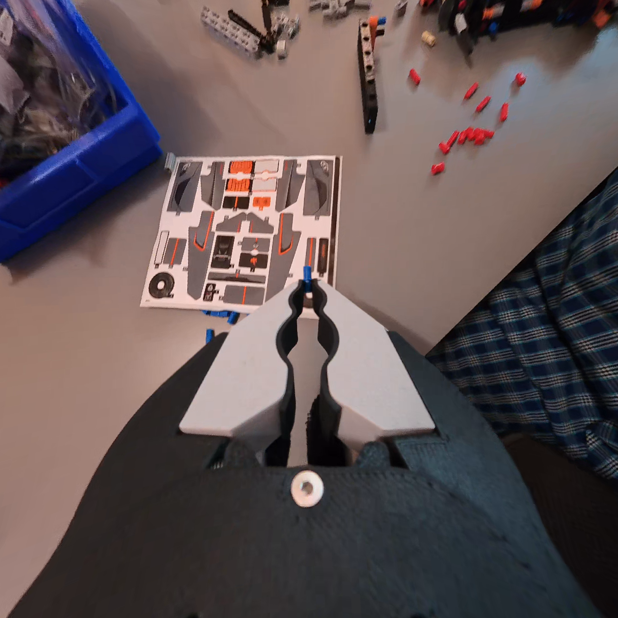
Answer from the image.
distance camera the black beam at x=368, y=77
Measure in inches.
8.7 inches
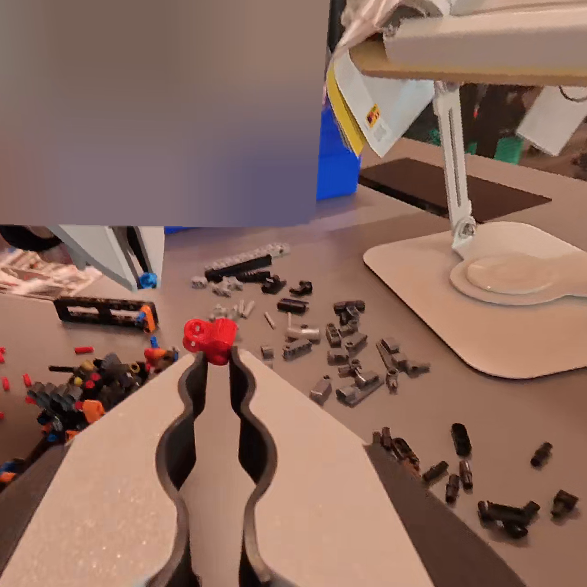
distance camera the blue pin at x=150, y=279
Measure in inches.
7.2 inches
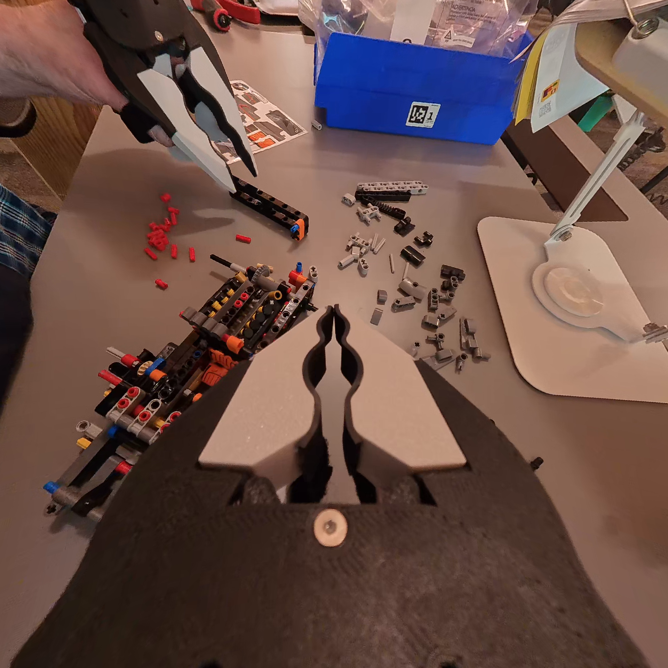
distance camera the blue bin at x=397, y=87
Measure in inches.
14.4 inches
